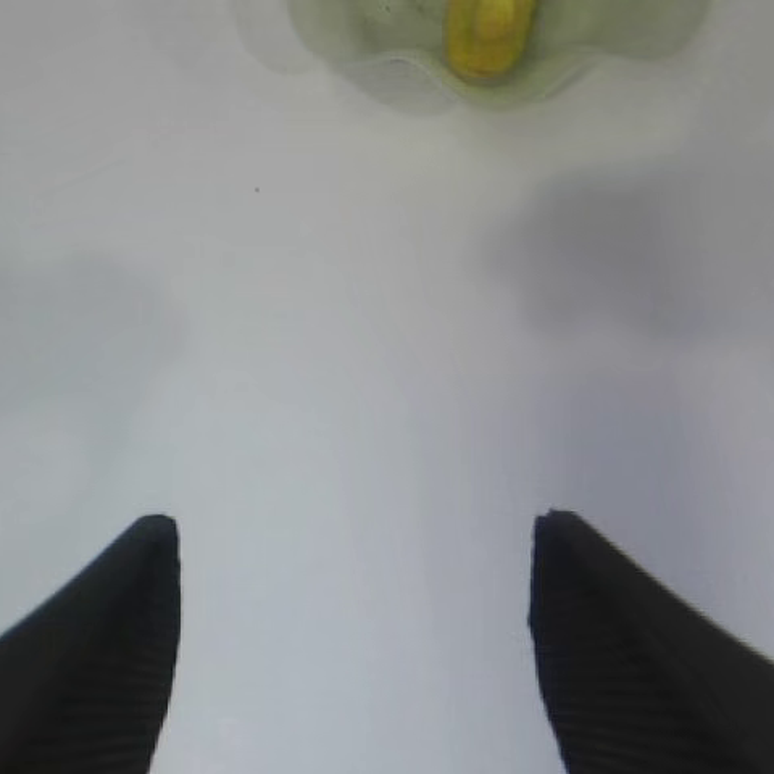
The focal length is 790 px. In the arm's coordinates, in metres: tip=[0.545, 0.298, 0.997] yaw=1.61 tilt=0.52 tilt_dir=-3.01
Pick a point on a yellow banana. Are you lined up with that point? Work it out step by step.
Yellow banana: pixel (487, 31)
Spot straight below the gripper: (375, 522)
Error right in the picture ≈ 0.042 m
Error up in the picture ≈ 0.177 m
Picture right, in the arm's axes = (cos(yaw), sin(yaw)) = (cos(1.61), sin(1.61)) = (-0.039, 0.999)
Picture up, in the arm's axes = (-sin(yaw), cos(yaw)) = (-0.999, -0.039)
Move = error right × picture right + error up × picture up = 0.042 × (-0.039, 0.999) + 0.177 × (-0.999, -0.039) = (-0.178, 0.035) m
New position = tip + move = (0.545, 0.298) + (-0.178, 0.035) = (0.367, 0.333) m
Length of the move = √((-0.178)² + 0.035²) = 0.181 m
Lined up (within 0.02 m)? 0.181 ≥ 0.02, so no
